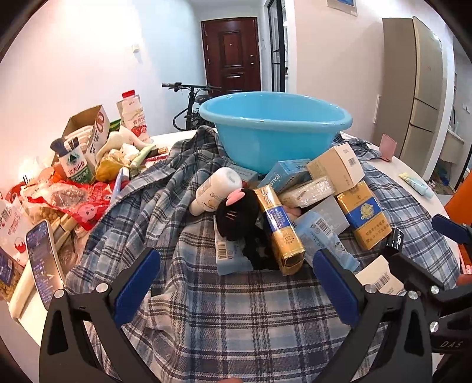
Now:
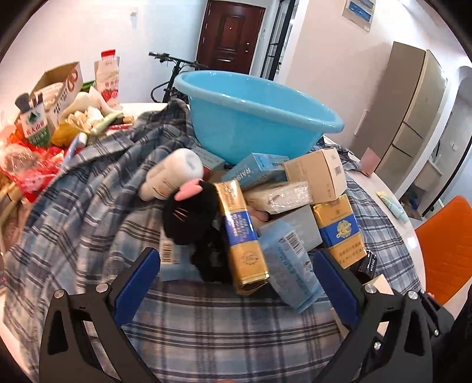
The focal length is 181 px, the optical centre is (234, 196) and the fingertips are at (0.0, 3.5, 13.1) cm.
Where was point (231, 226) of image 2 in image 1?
[270, 218]
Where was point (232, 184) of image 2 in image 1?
[267, 188]
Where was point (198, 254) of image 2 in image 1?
[247, 248]
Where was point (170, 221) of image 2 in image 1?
[222, 223]
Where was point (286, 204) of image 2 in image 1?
[313, 197]
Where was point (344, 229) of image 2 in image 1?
[367, 211]
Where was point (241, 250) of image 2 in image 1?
[281, 233]
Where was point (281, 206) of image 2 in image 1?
[309, 199]
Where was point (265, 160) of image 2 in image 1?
[290, 165]
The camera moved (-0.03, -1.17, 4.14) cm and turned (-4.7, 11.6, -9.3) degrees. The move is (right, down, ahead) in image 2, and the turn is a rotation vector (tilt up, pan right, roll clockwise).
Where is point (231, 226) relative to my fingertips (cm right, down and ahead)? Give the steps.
In image 1: (270, 218)
Lens distortion: small
With the camera's turn undone = (270, 218) rotated by (4.7, -11.6, 9.3) degrees = (230, 205)
Disparity in y = 205 - 226 = -21 px
Pixels from centre = 205 - 196 = 9 px
Depth = (focal length × move down - pixels from centre × move ahead) / disparity = (181 × (-1.17) - 9 × 4.14) / (-21) = (-211.77 - 37.26) / (-21) = -249.03 / (-21) = 11.9 cm
Right of the camera = (x - centre x) × depth / focal length = (231 - 234) × 11.9 / 181 = -0.2 cm
Down from the camera = (y - centre y) × depth / focal length = (226 - 196) × 11.9 / 181 = 2.0 cm
Offset = (right, down, depth) - fingertips = (-0.2, 2.0, 11.9) - (0.0, 3.5, 13.1) = (-0.2, -1.5, -1.2) cm
Would the fingertips close on that exact spot? maybe
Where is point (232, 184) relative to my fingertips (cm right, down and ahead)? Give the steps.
In image 1: (267, 188)
Lens distortion: small
With the camera's turn undone = (267, 188) rotated by (4.7, -11.6, 9.3) degrees = (232, 176)
Disparity in y = 176 - 184 = -8 px, too small to triangulate
Estimated depth ≈ 14.8 cm
Right of the camera = (x - centre x) × depth / focal length = (232 - 234) × 14.8 / 181 = -0.2 cm
Down from the camera = (y - centre y) × depth / focal length = (184 - 196) × 14.8 / 181 = -1.0 cm
Offset = (right, down, depth) - fingertips = (-0.2, -1.0, 14.8) - (0.0, 3.5, 13.1) = (-0.2, -4.5, 1.7) cm
Would the fingertips close on that exact spot? no
